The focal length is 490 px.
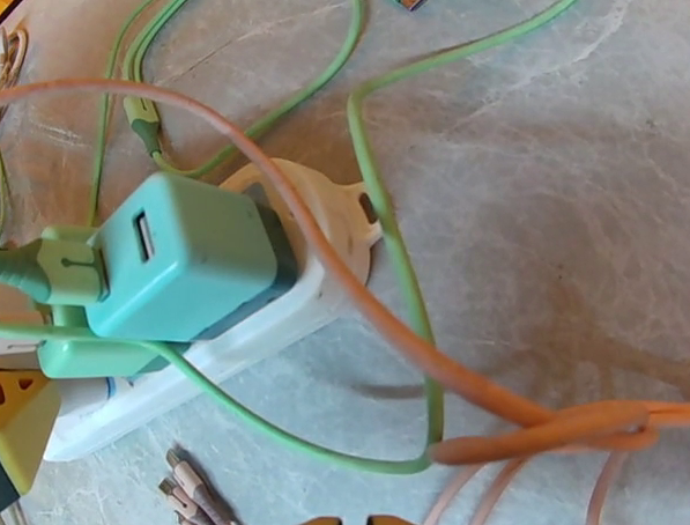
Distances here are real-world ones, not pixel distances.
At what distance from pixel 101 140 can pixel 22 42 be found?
0.229m

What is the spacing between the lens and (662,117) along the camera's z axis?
12.0 cm

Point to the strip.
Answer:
(332, 213)

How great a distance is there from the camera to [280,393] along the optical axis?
0.544 feet

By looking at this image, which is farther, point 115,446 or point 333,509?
point 115,446

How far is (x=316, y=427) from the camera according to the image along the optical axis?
158 millimetres

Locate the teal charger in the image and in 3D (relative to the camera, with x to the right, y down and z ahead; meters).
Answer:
(185, 260), at (-0.032, 0.000, 0.095)

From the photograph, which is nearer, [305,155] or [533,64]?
[533,64]

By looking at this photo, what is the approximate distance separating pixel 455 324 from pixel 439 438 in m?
0.035

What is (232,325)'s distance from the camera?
130mm

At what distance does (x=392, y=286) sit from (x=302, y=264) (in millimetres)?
39

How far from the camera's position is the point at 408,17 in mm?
162

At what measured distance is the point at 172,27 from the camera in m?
0.223

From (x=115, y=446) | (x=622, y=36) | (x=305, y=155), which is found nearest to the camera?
(x=622, y=36)

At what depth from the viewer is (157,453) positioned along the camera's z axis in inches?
7.47

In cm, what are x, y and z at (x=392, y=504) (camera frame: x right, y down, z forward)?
(1.5, 7.8, 14.3)

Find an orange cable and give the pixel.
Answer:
(393, 342)

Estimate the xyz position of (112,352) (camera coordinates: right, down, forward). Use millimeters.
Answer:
(-65, 25, 124)

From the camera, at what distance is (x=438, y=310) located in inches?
5.71

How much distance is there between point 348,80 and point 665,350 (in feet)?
0.457
